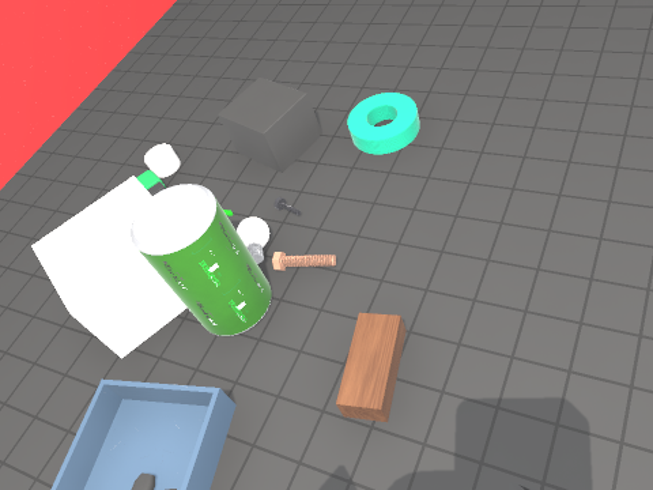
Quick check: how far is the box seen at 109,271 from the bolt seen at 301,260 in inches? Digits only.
6.1
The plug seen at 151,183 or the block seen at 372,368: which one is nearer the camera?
block
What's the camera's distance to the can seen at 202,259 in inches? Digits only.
17.1
